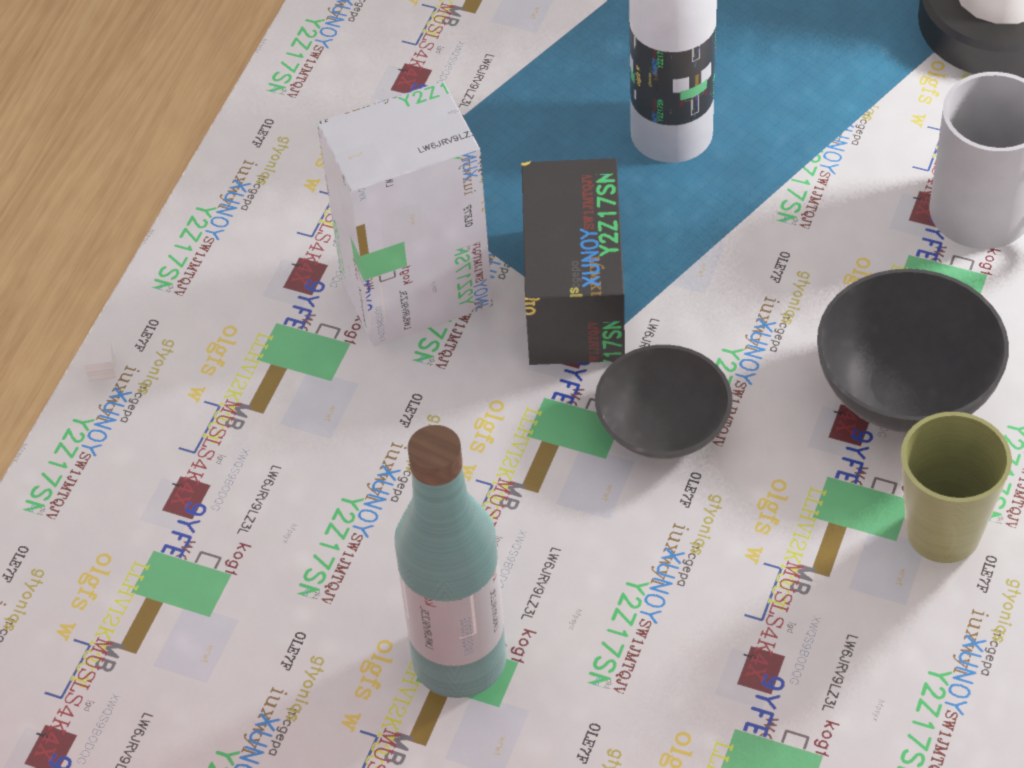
Estimate the camera's range to the cup at (955, 471). [m] Reply in plain English.
The depth is 1.63 metres.
Identify the one closer to the camera: the bottle at (449, 573) or the bowl at (911, 347). Reply in plain English.
Going with the bottle.
how far is it the surface at (877, 701) to the bottle at (449, 573)
[m] Reply in plain English.
Around 0.29 metres, point to point.
Tell me how far into the scene the surface at (631, 9) sits, measured from the camera. [m] Reply in plain English.
1.75 metres from the camera.
How far away does the surface at (877, 701) sit from the point where this was shot? [m] Reply in plain English.
I'd say 1.58 metres.
